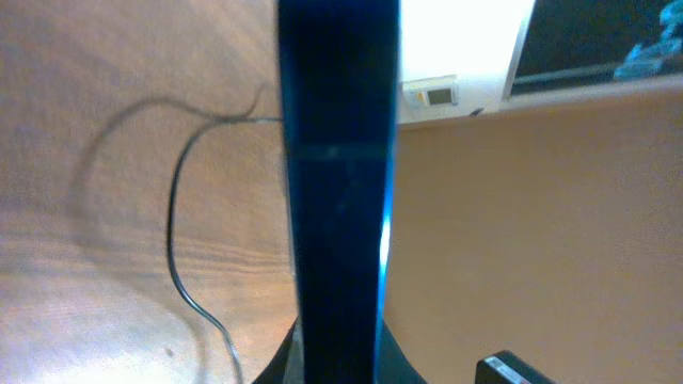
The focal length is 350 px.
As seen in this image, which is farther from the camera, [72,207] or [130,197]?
[130,197]

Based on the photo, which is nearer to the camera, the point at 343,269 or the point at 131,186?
the point at 343,269

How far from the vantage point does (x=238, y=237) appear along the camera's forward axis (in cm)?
41.6

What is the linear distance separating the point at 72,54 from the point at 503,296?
0.93 m

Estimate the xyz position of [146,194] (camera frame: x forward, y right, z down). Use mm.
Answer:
(297, -169, 2)

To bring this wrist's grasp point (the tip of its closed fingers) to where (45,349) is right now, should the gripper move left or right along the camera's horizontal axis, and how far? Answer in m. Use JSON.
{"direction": "left", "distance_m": 0.189}

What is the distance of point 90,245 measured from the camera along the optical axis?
0.817 ft

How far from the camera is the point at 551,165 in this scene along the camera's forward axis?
881 millimetres

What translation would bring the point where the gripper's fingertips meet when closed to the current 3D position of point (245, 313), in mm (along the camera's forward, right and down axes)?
(327, -117, 114)

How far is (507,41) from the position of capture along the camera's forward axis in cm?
66.9

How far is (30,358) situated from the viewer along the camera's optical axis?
212 mm

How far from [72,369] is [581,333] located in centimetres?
96.7

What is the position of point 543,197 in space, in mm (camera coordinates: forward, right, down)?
(875, 512, 14)

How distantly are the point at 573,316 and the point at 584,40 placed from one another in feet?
2.03

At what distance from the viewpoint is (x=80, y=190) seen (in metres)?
0.25

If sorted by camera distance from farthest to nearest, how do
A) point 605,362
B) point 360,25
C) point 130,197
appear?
point 605,362 → point 130,197 → point 360,25

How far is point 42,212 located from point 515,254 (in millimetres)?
919

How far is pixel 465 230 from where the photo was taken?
0.91m

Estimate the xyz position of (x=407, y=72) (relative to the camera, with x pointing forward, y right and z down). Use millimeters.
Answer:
(741, 139, -258)

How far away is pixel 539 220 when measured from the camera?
87.0 centimetres

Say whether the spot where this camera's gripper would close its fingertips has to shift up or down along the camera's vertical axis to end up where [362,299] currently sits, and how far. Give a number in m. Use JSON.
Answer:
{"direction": "up", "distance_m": 0.017}

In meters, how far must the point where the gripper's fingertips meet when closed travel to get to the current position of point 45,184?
0.24

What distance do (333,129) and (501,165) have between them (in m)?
0.97

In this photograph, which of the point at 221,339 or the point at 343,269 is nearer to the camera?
the point at 343,269

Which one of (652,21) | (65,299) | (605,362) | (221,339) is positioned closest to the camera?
(65,299)

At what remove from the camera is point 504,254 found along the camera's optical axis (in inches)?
34.62

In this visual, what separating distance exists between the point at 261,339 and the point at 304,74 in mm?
469
